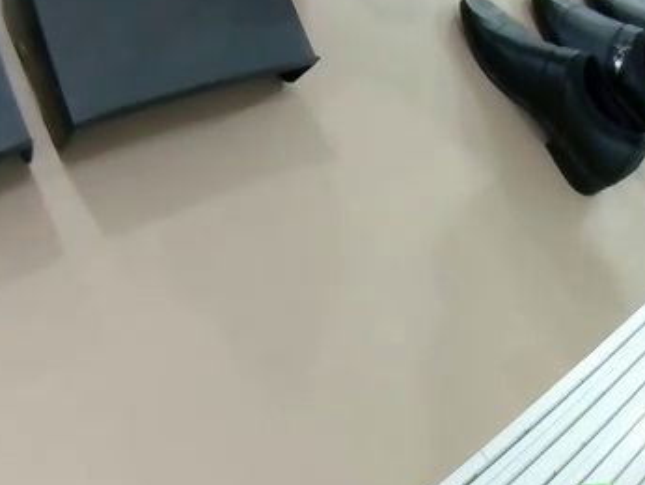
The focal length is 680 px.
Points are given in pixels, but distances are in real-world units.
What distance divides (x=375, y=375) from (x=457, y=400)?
0.250ft

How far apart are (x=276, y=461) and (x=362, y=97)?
35.2 cm

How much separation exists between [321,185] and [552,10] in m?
0.43

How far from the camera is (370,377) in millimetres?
522

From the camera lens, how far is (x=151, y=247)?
503 mm

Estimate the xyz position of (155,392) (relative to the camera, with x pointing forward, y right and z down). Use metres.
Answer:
(0.458, -0.118, 0.102)

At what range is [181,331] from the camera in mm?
484

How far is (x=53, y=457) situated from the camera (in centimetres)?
41.3

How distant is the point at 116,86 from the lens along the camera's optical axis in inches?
18.67

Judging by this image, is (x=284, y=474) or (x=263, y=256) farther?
(x=263, y=256)

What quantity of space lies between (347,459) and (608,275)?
0.36m

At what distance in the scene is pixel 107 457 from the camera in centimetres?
42.6

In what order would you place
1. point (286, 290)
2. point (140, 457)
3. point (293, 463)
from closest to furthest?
point (140, 457) → point (293, 463) → point (286, 290)

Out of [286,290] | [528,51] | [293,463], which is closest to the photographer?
[293,463]

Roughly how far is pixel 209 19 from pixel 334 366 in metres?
0.29

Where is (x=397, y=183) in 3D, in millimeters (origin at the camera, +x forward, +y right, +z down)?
(616, 68, -54)

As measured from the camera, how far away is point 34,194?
0.49 meters

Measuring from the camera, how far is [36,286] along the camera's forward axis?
0.46 meters

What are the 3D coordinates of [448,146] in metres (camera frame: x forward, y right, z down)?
(0.660, 0.123, -0.096)

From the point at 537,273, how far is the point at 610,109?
200 mm

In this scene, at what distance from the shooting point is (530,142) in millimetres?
710

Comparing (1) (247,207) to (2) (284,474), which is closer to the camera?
(2) (284,474)

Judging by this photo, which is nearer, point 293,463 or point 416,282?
point 293,463
